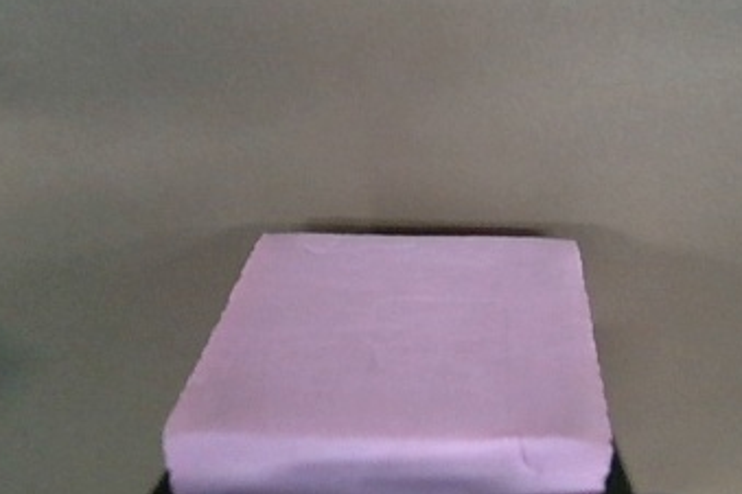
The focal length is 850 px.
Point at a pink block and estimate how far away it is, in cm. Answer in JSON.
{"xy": [390, 431], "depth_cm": 11.5}
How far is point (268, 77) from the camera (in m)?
0.17
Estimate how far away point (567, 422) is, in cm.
11.7
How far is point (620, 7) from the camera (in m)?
0.16
